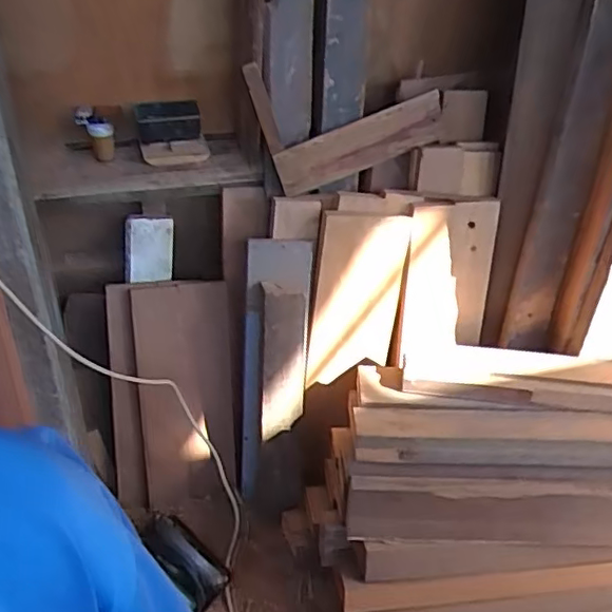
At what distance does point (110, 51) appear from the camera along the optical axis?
1.16m

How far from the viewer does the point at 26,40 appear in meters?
1.15

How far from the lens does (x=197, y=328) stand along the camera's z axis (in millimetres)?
1482

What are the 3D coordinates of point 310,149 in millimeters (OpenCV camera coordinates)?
(10, -327, 1312)

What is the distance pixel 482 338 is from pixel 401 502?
0.49 metres

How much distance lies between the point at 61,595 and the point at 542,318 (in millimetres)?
1397

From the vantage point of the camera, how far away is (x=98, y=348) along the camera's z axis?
4.823 ft

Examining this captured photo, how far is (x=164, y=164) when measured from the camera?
4.348 ft

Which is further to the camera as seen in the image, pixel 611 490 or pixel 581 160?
pixel 581 160

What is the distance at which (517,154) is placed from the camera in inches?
56.23

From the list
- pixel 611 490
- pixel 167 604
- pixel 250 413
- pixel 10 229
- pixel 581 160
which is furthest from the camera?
pixel 250 413

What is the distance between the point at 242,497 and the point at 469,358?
2.159ft

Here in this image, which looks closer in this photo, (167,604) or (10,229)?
(167,604)

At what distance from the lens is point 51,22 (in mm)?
1120

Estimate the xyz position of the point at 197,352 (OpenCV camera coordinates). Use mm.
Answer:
(-258, 112, 1496)

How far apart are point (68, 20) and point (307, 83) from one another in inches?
18.32

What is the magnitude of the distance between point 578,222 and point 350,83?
1.960 ft

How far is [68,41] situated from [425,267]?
853 mm

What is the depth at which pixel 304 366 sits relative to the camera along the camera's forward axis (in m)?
1.43

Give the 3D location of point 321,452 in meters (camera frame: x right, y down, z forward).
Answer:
(0.037, 0.355, 1.526)

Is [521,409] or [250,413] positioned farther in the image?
[250,413]

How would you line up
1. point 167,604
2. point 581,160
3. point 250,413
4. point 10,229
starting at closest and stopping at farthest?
point 167,604 → point 10,229 → point 581,160 → point 250,413

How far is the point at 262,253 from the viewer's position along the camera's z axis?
134.3cm
